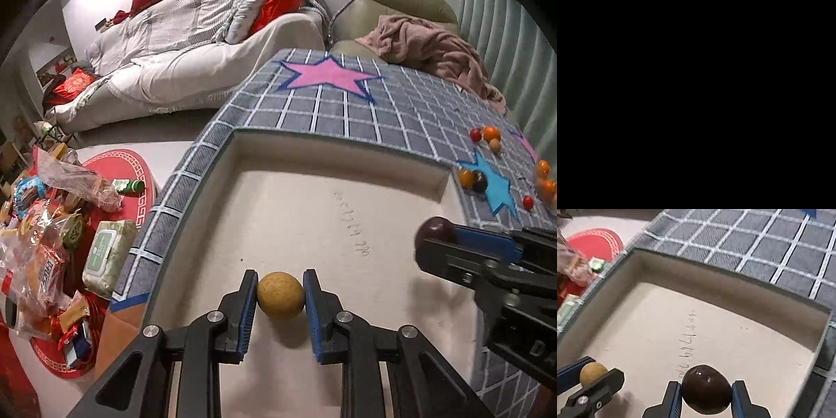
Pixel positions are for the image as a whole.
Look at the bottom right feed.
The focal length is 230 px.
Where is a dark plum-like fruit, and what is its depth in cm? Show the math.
Position in the image: (705, 388)
Edges: (686, 371), (725, 410)
Apparent span = sqrt((725 - 686)**2 + (410 - 371)**2) = 55 px
Physical span ~ 2.8 cm
Distance from the camera = focal length * physical span / apparent span = 230 * 2.8 / 55 = 11.7 cm
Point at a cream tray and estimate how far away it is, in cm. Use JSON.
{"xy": [733, 278], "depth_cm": 18.2}
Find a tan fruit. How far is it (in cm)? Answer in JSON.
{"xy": [591, 372], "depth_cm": 15.9}
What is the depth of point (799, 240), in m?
0.223
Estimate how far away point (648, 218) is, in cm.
135.9
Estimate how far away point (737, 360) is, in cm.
17.4
